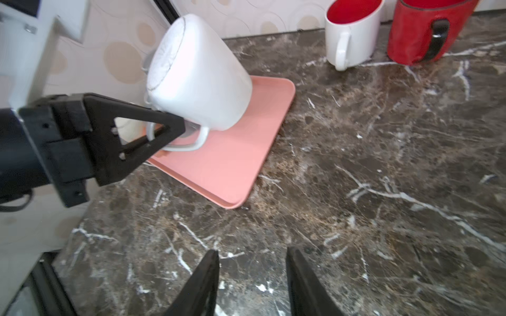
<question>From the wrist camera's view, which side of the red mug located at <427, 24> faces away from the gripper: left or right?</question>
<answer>Right.</answer>
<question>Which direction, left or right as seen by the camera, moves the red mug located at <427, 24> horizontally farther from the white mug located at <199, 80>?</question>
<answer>Right.</answer>
